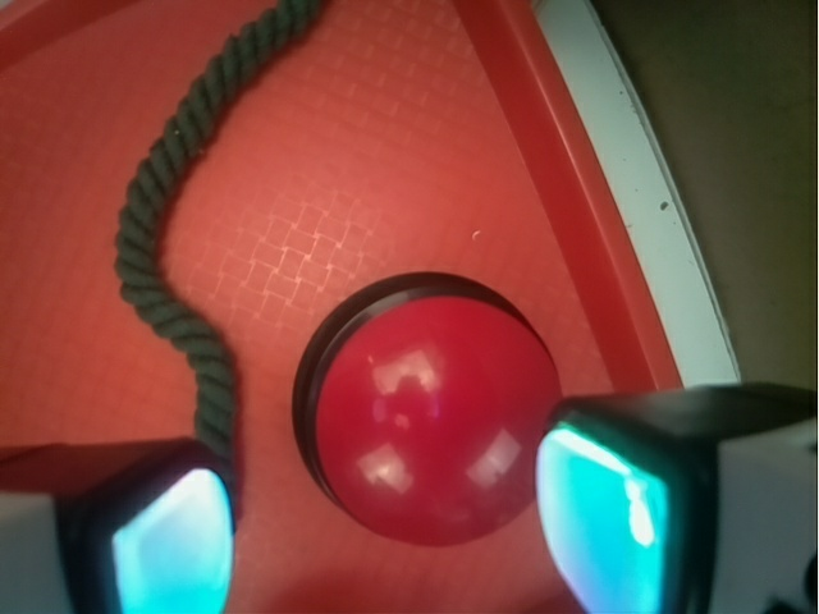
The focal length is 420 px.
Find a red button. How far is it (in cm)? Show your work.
Pixel: (430, 430)
Opposite edges: (399, 540), (466, 297)
Size in pixels = √((466 − 399)² + (540 − 297)²) = 252 px
True size ≈ 7.0 cm
Depth = focal length × true size / size in pixels = 420 × 7.0 / 252 = 11.7 cm
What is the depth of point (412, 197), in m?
0.148
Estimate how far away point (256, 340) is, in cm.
14.3
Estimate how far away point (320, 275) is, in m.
0.145
